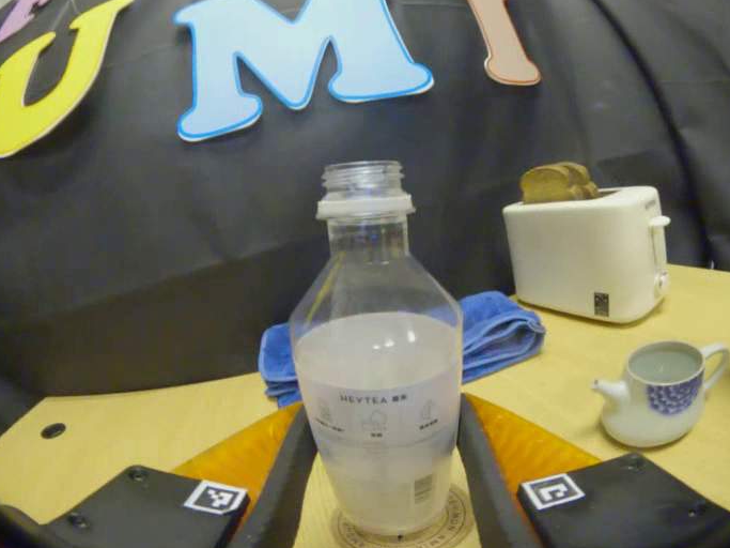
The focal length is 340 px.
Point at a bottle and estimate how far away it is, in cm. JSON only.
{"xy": [377, 316], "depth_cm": 9.9}
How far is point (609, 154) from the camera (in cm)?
51.4
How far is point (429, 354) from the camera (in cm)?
9.8
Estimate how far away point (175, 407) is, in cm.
35.1
